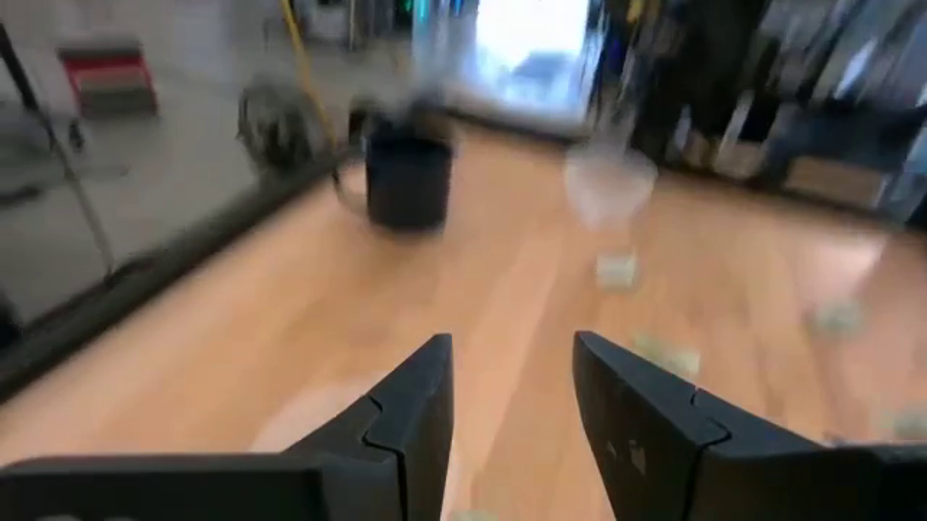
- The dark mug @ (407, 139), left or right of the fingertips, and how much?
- Best guess: 0.077 metres left.
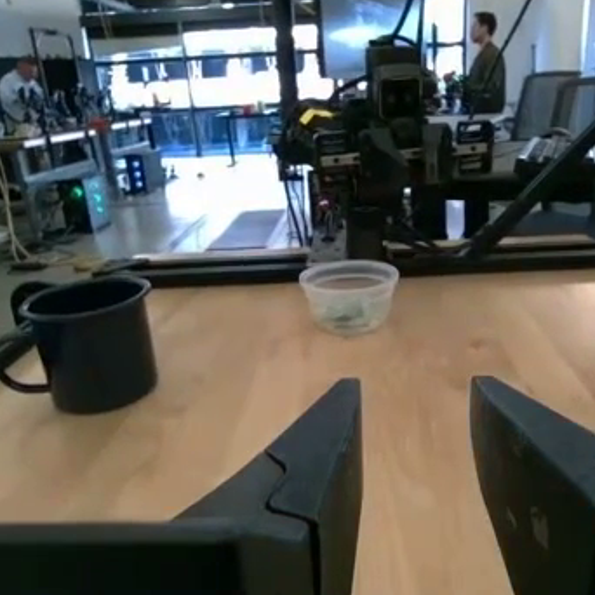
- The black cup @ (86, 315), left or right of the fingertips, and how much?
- Best guess: 0.223 metres left.
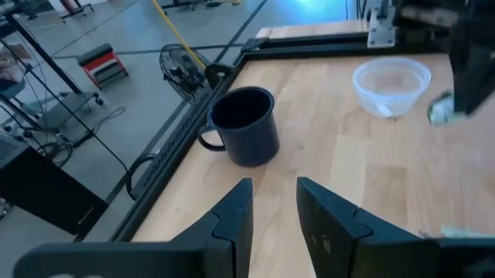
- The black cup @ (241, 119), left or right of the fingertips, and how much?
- Best guess: 0.025 metres left.
